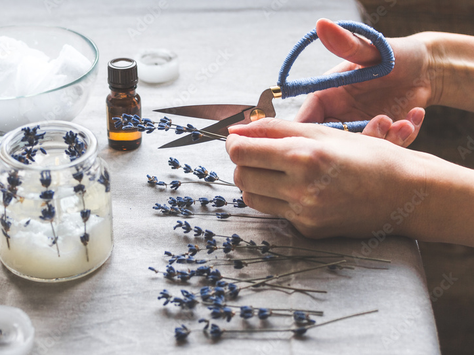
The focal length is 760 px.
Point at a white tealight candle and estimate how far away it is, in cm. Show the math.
Pixel: (157, 65)
Edge pixels: (136, 64), (178, 68)
Apparent size = sqrt((178 - 136)**2 + (68 - 64)**2) = 42 px
True size ~ 3.7 cm
Depth = focal length * true size / apparent size = 760 * 3.7 / 42 = 67.0 cm
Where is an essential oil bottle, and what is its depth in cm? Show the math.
Pixel: (123, 103)
Edge pixels: (122, 57), (123, 150)
Apparent size = sqrt((123 - 122)**2 + (150 - 57)**2) = 93 px
True size ~ 7.1 cm
Depth = focal length * true size / apparent size = 760 * 7.1 / 93 = 58.0 cm
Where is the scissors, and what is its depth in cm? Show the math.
Pixel: (289, 90)
Edge pixels: (161, 147), (391, 48)
Apparent size = sqrt((391 - 161)**2 + (147 - 48)**2) = 250 px
True size ~ 19.0 cm
Depth = focal length * true size / apparent size = 760 * 19.0 / 250 = 57.8 cm
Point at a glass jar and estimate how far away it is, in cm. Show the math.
Pixel: (51, 202)
Edge pixels: (44, 122), (58, 280)
Apparent size = sqrt((58 - 44)**2 + (280 - 122)**2) = 159 px
True size ~ 9.8 cm
Depth = focal length * true size / apparent size = 760 * 9.8 / 159 = 46.8 cm
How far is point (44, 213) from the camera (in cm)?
44.9
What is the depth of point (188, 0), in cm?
80.2
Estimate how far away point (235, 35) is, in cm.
74.5
